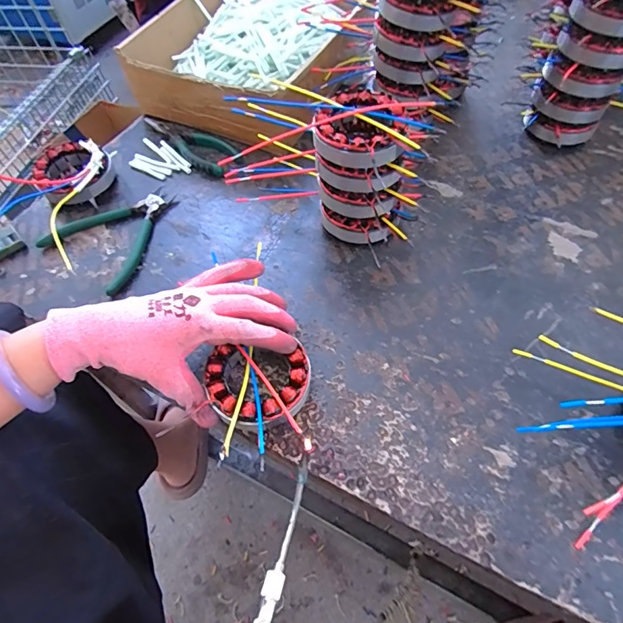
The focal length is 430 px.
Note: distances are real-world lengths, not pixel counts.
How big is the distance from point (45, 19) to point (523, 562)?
1506 mm

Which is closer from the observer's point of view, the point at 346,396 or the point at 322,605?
the point at 346,396

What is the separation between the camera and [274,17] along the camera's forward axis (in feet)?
1.99

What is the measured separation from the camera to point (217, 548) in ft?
2.69

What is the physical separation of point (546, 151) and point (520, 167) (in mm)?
48

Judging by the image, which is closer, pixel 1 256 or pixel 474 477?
pixel 474 477

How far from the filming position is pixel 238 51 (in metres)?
0.58

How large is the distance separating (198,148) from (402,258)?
307 mm

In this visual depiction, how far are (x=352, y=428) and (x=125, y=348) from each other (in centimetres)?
18.9

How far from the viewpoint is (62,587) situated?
1.118 feet

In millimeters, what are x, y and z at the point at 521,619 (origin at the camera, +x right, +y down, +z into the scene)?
(282, 412, 589)

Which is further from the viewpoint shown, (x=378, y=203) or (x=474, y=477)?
(x=378, y=203)

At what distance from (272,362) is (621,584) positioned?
0.30 m

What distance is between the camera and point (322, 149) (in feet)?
1.26

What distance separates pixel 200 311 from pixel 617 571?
0.35m

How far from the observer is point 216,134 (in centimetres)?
57.0

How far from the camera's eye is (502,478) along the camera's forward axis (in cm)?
33.3

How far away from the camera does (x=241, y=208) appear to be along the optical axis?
499 millimetres

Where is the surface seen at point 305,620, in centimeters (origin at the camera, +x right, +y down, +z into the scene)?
(-1.0, 52.2, 74.9)

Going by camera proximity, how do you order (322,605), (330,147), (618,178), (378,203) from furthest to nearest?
(322,605)
(618,178)
(378,203)
(330,147)

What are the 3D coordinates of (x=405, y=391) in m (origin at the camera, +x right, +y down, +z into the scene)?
(0.082, 0.069, 0.374)

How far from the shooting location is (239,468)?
738 mm

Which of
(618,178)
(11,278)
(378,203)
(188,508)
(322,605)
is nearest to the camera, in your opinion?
(378,203)
